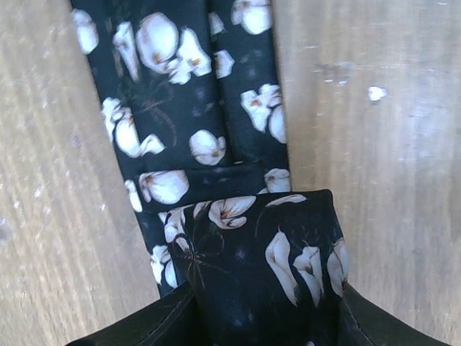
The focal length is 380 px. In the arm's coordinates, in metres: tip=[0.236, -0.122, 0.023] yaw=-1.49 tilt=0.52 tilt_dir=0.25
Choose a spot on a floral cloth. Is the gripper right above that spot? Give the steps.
Floral cloth: pixel (183, 65)
Where the gripper would land: (269, 275)
Error right in the picture ~ -0.026 m
Error up in the picture ~ 0.077 m
Picture right, in the arm's axes = (cos(yaw), sin(yaw)) = (cos(-1.49), sin(-1.49)) = (0.081, -0.997)
Picture up, in the arm's axes = (-sin(yaw), cos(yaw)) = (0.997, 0.081)
Move = error right * picture right + error up * picture up = -0.026 * (0.081, -0.997) + 0.077 * (0.997, 0.081) = (0.075, 0.032) m
Target = tip + move = (0.236, -0.122) + (0.075, 0.032) = (0.311, -0.090) m
Length of the move = sqrt(0.075**2 + 0.032**2) = 0.082 m
Lined up (within 0.02 m)? 0.082 >= 0.02, so no
